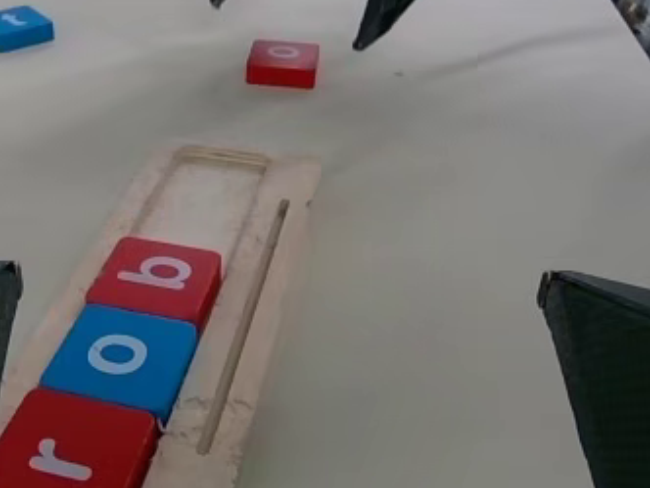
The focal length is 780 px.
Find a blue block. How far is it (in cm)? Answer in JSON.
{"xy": [120, 357], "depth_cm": 19.7}
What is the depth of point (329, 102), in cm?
34.9
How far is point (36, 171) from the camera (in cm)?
29.8
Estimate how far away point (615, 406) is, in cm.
8.4
